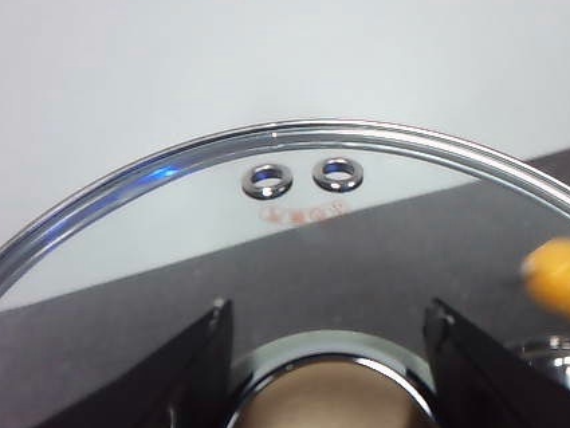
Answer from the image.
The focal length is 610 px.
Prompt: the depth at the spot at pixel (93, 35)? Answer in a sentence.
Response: The z-distance from the camera to the spot at pixel (93, 35) is 0.764 m.

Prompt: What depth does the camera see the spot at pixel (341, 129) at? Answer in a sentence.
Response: The camera is separated from the spot at pixel (341, 129) by 0.228 m.

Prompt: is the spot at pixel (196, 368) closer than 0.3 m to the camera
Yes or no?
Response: yes

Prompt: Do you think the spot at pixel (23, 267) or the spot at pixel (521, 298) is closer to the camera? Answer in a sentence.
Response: Between the spot at pixel (23, 267) and the spot at pixel (521, 298), the one more in the foreground is the spot at pixel (23, 267).

